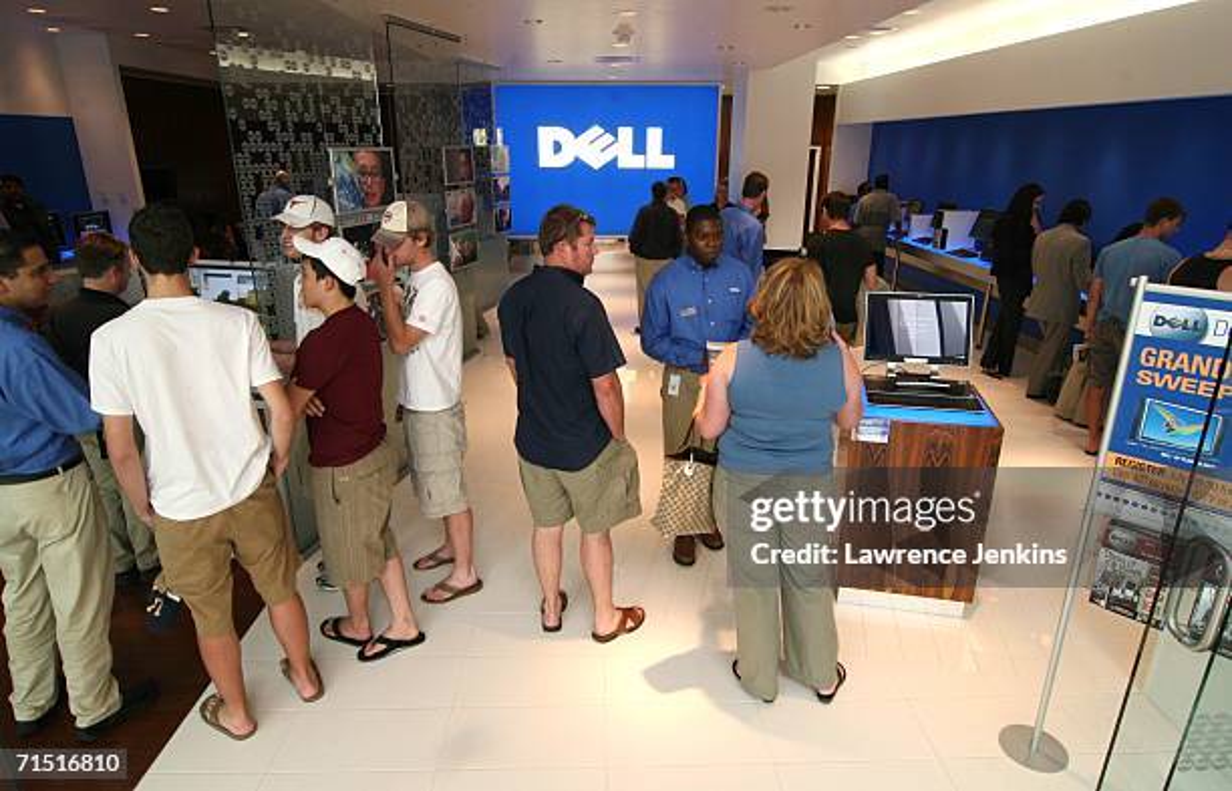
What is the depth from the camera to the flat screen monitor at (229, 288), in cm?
338.3
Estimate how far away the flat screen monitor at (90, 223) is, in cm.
616.4
